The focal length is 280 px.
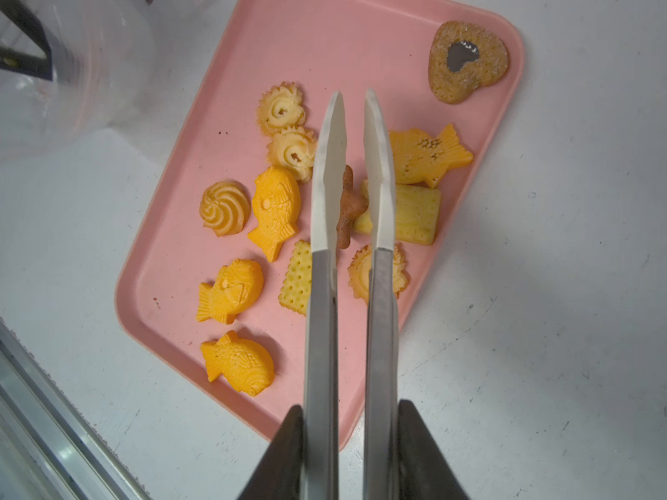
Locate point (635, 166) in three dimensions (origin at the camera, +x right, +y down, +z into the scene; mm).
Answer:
(190, -49, 183)

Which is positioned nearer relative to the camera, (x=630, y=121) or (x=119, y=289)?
(x=630, y=121)

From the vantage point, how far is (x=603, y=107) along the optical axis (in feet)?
0.624

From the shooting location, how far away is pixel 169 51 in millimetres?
262

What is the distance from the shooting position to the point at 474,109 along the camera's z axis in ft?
0.655

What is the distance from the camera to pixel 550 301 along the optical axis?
18.1cm

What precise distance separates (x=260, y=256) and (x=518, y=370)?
19.1 centimetres

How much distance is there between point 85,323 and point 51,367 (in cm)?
5.3

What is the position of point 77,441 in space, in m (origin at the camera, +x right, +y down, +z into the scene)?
(-0.227, 0.158, 0.236)

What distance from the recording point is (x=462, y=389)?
0.600 ft

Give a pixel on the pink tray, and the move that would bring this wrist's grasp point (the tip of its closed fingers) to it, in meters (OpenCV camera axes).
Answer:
(303, 56), offset (-0.027, -0.201, 0.139)

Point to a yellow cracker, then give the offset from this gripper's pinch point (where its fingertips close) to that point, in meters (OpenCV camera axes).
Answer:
[416,211], offset (0.052, -0.077, 0.095)

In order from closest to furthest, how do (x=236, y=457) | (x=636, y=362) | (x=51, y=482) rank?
(x=636, y=362) → (x=236, y=457) → (x=51, y=482)

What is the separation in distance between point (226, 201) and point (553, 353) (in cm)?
24.7

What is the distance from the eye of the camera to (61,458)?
23.7 cm

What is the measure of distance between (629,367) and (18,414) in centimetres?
49.4

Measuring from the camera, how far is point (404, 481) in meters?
0.065

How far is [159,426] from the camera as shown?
0.223 metres

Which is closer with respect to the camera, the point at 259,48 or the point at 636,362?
the point at 636,362
